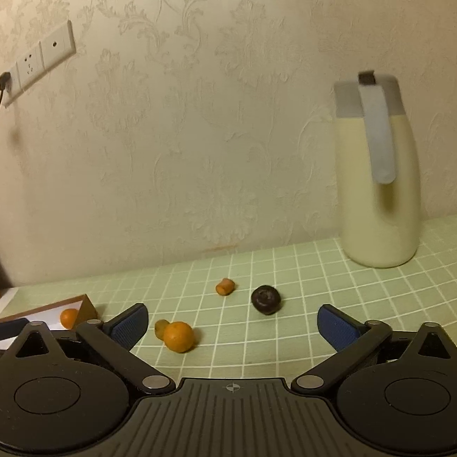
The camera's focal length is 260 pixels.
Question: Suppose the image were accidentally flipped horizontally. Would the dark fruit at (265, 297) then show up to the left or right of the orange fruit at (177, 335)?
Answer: left

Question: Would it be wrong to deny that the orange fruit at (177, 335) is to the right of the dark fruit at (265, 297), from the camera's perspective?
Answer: no

